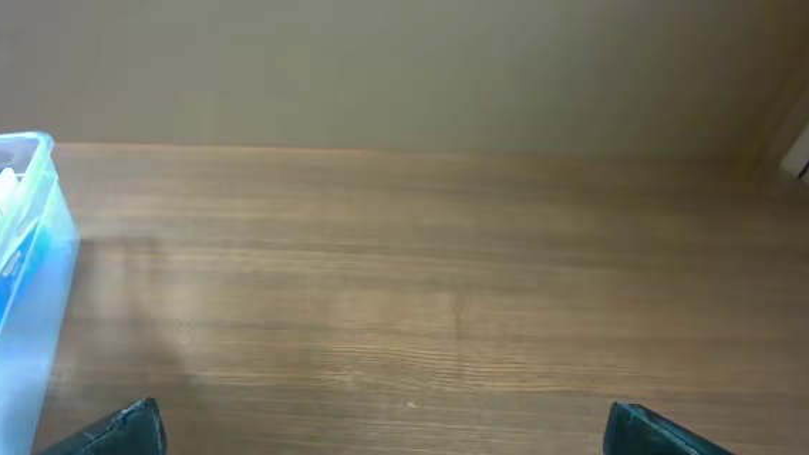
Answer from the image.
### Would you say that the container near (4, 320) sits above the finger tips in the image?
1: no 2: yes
2

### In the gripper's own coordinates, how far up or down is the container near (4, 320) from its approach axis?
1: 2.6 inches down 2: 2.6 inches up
1

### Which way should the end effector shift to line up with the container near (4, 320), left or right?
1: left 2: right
1

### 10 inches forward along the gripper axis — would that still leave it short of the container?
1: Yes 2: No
2

